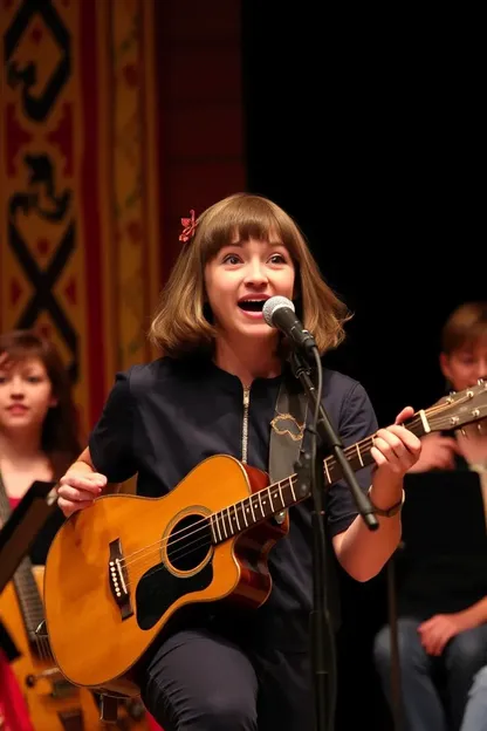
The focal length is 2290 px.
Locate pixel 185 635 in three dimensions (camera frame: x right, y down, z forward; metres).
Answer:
(-0.13, 0.59, 5.03)

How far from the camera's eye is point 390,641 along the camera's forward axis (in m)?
7.39

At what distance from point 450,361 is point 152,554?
3061mm

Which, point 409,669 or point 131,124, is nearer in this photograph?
point 409,669

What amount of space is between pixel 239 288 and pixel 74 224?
449cm

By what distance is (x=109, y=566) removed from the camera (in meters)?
5.50

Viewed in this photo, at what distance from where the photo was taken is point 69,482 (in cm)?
562

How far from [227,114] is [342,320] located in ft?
13.6

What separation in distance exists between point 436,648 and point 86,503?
1998 millimetres

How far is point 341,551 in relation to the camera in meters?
5.27

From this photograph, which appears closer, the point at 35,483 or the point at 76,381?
the point at 35,483

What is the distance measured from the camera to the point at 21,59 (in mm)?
10000

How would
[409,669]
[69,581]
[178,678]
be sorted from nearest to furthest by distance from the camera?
[178,678] < [69,581] < [409,669]

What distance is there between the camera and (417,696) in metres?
7.27

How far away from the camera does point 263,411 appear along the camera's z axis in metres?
5.53

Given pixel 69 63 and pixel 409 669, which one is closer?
pixel 409 669

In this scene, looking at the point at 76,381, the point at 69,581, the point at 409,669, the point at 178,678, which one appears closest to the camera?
the point at 178,678

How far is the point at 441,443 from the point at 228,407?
228cm

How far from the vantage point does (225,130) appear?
988 cm

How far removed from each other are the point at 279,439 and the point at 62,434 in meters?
3.16

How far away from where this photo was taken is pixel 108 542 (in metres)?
5.58

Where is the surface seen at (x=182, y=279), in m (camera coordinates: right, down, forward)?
(-0.16, -0.22, 5.91)

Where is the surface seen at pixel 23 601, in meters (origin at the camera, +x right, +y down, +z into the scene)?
(-0.67, 0.72, 6.95)
